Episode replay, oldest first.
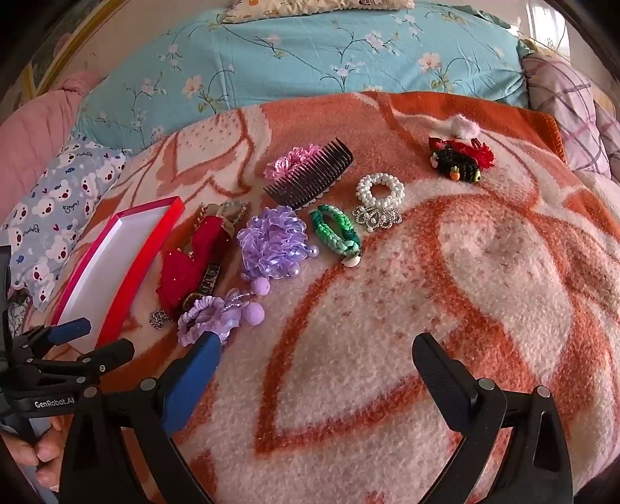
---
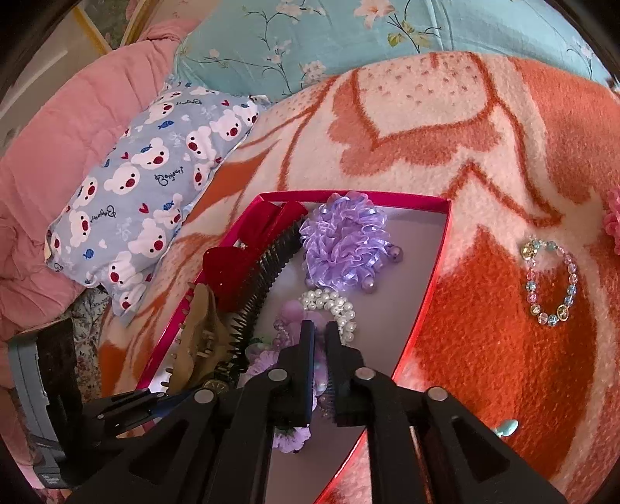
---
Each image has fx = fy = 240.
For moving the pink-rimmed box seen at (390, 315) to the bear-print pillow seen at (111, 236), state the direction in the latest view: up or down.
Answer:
up
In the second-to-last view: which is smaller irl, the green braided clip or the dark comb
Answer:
green braided clip
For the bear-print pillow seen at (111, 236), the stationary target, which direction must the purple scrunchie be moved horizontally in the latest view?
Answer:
left
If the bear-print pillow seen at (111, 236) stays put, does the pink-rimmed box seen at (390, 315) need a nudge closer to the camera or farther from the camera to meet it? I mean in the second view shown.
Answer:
farther
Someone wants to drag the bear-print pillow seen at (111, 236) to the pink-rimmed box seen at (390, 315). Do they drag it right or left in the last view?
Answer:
right
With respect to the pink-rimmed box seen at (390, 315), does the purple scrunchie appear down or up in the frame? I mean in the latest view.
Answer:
up
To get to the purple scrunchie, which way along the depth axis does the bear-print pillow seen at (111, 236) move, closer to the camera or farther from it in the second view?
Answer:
closer
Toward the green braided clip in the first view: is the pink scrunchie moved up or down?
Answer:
down
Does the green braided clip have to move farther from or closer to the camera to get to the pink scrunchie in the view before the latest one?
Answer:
farther
